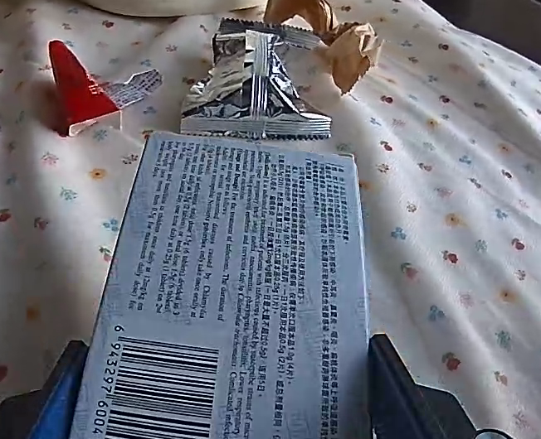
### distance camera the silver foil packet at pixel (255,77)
25.3 centimetres

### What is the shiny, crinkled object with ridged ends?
It is a sealed silver foil packet.

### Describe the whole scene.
A pale box with dense printed text and a barcode is held between dark gripper fingers above a cloth with a small floral pattern. Beyond it lie a shiny silver packet, a torn-looking red piece and some crumpled brown material. Part of a pale rounded object shows at the top edge.

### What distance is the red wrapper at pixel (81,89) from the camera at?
22.4 centimetres

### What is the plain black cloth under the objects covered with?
It's not plain black; it's white with small flowers.

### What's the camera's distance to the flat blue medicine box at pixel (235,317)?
11.0 centimetres

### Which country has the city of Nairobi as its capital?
Nairobi is the capital of Kenya.

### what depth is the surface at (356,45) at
27.5 centimetres

